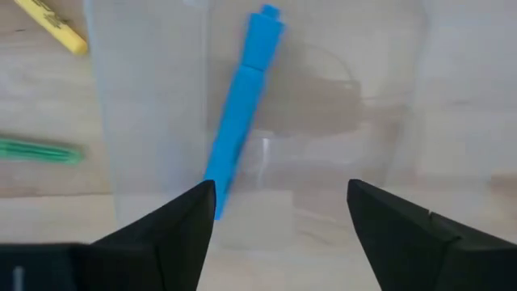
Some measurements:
Lateral offset direction of the yellow marker @ column 63, row 37 relative to the TCP: left or right?
A: left B: right
A
How far should I advance the hand so its fingertips are level with the yellow marker @ column 63, row 37?
A: 49 millimeters B: 27 millimeters C: 92 millimeters D: 14 millimeters
A
In the left-right direction, how far is the blue marker @ column 266, row 27 from the fingers, in millimetres?
7 millimeters left
wrist view, how much up or down to line the jaws with the blue marker @ column 266, row 27?
A: 67 millimeters down B: 67 millimeters up
B
how far in front of the tool tip is the blue marker @ column 266, row 27, along the approach
A: 37 millimeters B: 53 millimeters
A
